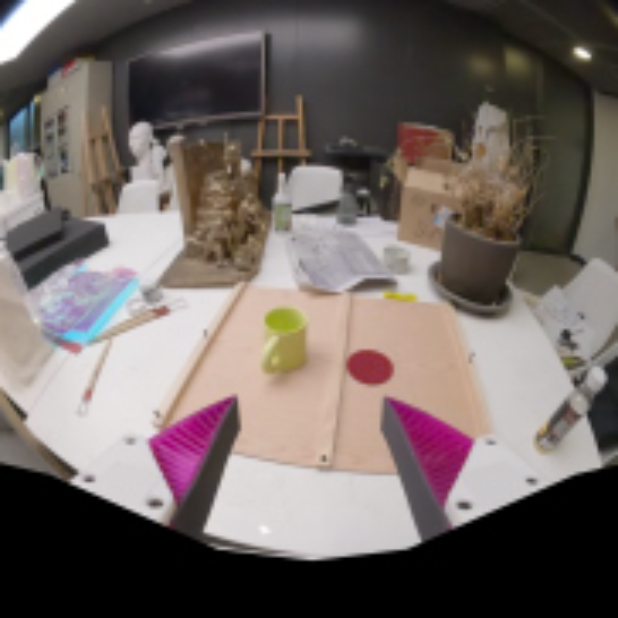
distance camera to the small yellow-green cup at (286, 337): 50 cm.
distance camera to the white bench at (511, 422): 43 cm.
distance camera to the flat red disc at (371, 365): 56 cm.
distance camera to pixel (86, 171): 197 cm.
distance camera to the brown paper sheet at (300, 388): 52 cm.
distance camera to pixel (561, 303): 115 cm.
